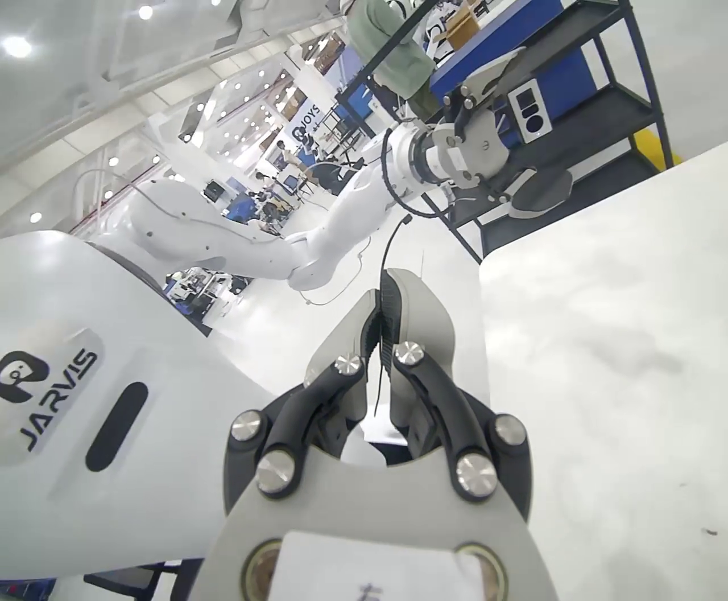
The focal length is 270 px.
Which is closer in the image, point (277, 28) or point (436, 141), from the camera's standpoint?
point (436, 141)

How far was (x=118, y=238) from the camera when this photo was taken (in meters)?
0.30

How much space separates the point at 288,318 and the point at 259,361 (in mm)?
564

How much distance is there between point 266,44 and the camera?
509.9 centimetres

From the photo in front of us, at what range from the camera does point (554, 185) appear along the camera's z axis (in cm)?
24.8

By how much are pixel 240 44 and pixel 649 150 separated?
21.672 feet

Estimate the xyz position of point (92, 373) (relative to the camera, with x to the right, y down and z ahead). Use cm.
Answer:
(-21.9, 6.4, 18.5)

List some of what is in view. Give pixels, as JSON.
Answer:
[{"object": "thin black zip tie", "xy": [407, 218]}]

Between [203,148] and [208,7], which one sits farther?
[203,148]

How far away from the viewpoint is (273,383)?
2496mm

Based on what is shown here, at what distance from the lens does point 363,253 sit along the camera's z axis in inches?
116.44

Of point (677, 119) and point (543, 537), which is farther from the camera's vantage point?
point (677, 119)

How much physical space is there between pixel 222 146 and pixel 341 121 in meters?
2.54

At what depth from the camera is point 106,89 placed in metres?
3.29

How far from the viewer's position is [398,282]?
0.11m

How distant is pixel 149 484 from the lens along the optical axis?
21.3 cm

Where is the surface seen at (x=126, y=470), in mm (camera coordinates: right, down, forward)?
(-208, 148, 199)

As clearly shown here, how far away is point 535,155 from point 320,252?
44.01 inches
